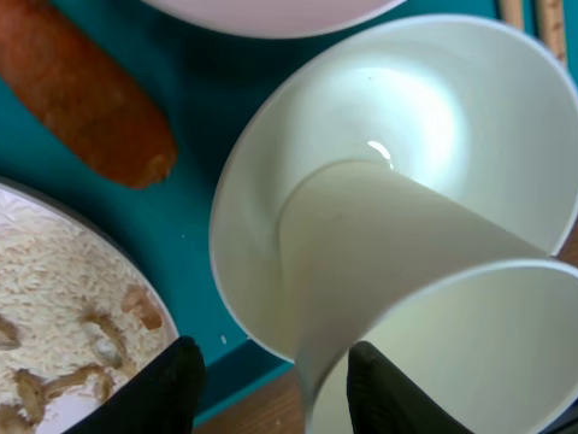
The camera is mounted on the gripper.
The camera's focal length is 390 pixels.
Q1. left or right of the gripper, the rice seen at (7,259)? Answer in a sentence.
A1. To bring the tool in line with the rice seen at (7,259), nudge it left.

Q2. At what distance from the camera does the rice seen at (7,259) appear? Round it. Answer in a sentence.
A2. The rice seen at (7,259) has a depth from the camera of 0.14 m.

